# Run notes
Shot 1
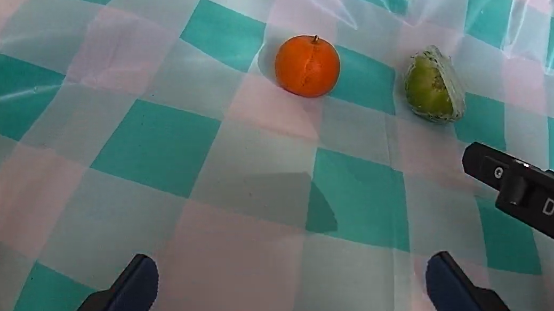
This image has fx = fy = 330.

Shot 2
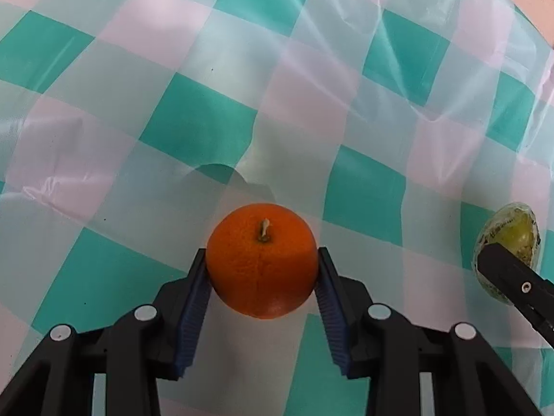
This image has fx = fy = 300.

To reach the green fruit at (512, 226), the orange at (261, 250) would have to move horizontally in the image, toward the right.
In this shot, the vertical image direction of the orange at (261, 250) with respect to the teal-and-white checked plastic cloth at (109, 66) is down.
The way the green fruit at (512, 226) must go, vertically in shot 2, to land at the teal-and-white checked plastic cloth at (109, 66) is up.
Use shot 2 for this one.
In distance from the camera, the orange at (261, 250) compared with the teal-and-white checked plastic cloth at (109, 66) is closer.
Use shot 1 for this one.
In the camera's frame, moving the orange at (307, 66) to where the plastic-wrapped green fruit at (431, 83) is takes 90 mm to the right, 4 mm down and 14 mm forward.
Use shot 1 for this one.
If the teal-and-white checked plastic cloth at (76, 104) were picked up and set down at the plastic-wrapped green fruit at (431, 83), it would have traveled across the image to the right.
